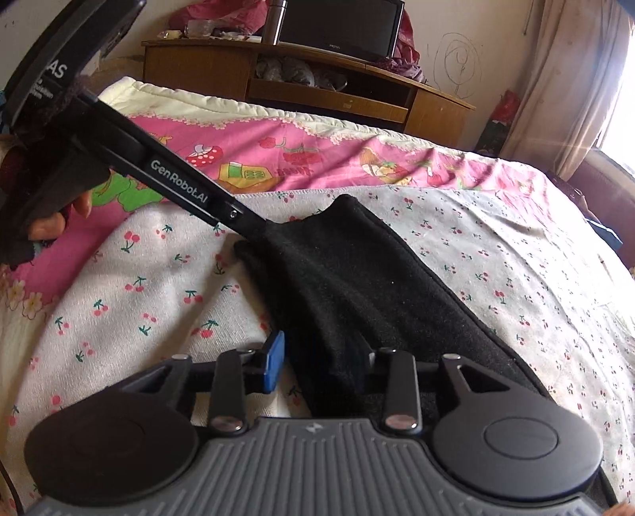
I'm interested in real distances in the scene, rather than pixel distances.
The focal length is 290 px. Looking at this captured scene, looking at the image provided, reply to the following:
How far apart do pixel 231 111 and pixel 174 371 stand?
0.493 m

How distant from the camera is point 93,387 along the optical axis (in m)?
0.111

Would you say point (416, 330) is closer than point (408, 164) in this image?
Yes

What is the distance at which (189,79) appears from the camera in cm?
71.2

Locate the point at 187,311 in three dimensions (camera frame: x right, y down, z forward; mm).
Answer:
(-77, 28, 170)

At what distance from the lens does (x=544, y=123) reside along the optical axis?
4.412 ft

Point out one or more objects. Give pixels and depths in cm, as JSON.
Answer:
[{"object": "pants", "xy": [349, 286], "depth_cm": 17.3}]

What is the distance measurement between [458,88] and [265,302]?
6.656 feet

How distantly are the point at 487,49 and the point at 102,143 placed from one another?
87.84 inches

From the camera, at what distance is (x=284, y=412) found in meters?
0.121

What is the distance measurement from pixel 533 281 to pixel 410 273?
8.57 inches

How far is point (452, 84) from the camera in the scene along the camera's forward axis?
4.810 feet

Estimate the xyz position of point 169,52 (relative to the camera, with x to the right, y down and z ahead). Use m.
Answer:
(-0.423, -0.635, 0.627)

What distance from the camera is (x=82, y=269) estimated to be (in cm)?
15.2

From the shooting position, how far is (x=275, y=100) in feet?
2.727

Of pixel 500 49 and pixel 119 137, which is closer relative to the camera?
pixel 119 137

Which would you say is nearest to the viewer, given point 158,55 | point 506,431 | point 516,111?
point 506,431

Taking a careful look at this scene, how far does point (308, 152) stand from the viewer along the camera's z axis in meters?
0.390
